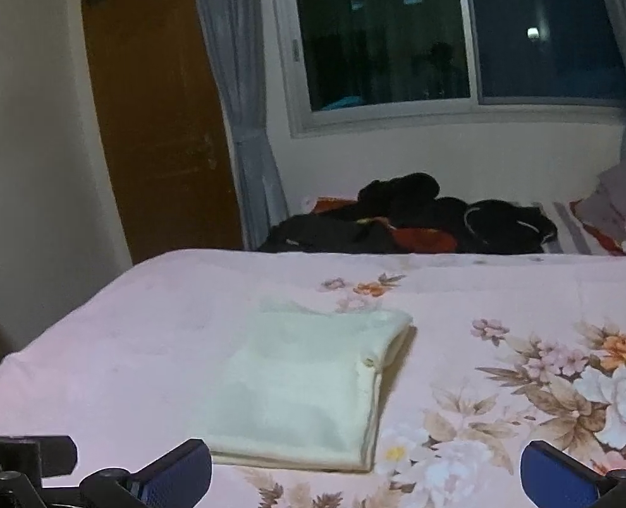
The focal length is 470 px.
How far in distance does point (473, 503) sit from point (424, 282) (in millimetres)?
425

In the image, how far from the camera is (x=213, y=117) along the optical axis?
230.6 cm

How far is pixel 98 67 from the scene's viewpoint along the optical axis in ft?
7.899

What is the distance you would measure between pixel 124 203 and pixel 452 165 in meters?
1.847

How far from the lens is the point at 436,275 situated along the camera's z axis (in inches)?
28.42

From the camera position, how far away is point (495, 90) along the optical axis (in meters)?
1.981

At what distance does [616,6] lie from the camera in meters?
1.525

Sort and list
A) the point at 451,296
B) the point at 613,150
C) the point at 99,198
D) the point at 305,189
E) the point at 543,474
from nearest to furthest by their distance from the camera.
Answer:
1. the point at 543,474
2. the point at 451,296
3. the point at 613,150
4. the point at 305,189
5. the point at 99,198

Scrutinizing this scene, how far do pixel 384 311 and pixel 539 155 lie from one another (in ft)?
5.708

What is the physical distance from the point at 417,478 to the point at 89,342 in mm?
553

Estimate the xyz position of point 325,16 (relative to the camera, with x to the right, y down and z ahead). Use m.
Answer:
(0.029, -1.166, 2.093)

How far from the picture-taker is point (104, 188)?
8.717ft

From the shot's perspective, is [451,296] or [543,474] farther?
[451,296]

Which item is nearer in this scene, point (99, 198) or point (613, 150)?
point (613, 150)

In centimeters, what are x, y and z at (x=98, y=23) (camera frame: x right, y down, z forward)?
(-126.5, -138.4, 231.2)

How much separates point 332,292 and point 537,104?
1.739 metres

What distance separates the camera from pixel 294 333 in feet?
1.826

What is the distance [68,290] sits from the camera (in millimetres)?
2402

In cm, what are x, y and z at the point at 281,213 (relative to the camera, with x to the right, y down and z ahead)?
(-15.8, -20.2, 231.4)

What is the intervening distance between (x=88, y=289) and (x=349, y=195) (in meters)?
1.593

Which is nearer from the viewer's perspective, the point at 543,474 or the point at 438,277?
the point at 543,474

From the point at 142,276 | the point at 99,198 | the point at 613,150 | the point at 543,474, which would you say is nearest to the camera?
the point at 543,474

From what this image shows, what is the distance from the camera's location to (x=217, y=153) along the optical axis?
7.757 ft
